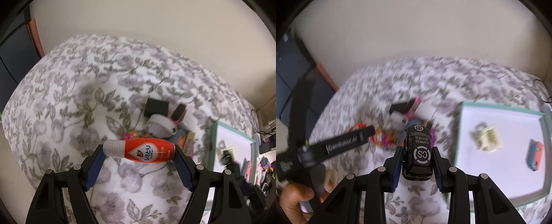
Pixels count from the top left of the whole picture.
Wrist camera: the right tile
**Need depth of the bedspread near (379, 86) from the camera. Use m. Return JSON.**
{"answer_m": 0.424}

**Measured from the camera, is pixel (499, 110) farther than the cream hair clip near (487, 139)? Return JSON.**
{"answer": true}

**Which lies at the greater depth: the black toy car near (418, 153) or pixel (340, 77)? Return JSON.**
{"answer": "pixel (340, 77)"}

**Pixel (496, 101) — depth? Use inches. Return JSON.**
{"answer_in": 8.9}

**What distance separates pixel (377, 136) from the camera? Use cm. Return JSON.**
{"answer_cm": 24.8}

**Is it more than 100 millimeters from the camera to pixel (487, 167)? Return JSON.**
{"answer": true}

